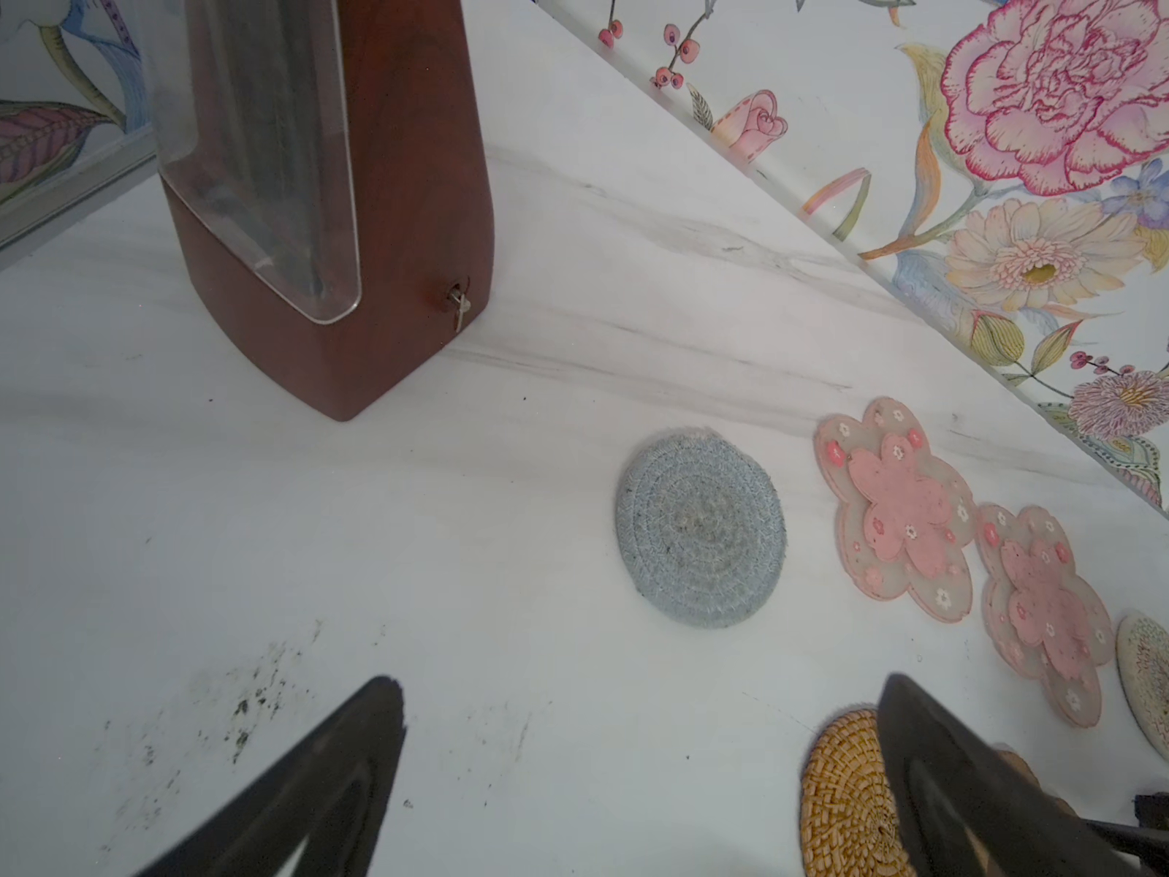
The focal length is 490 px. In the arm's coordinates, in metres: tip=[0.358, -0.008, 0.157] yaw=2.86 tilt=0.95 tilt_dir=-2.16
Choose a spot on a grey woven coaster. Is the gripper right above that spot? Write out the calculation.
Grey woven coaster: at (700, 528)
Going straight down, the gripper lands at: (505, 686)
Offset right in the picture ≈ 0.099 m
Offset up in the picture ≈ 0.074 m
Picture right, in the arm's axes = (cos(yaw), sin(yaw)) = (cos(2.86), sin(2.86)) = (-0.961, 0.278)
Picture up, in the arm's axes = (-sin(yaw), cos(yaw)) = (-0.278, -0.961)
Move = offset right * picture right + offset up * picture up = 0.099 * (-0.961, 0.278) + 0.074 * (-0.278, -0.961) = (-0.116, -0.044) m
New position = tip + move = (0.358, -0.008) + (-0.116, -0.044) = (0.242, -0.052) m
Length of the move = sqrt((-0.116)^2 + (-0.044)^2) = 0.124 m
Lined up (within 0.02 m)? 0.124 >= 0.02, so no
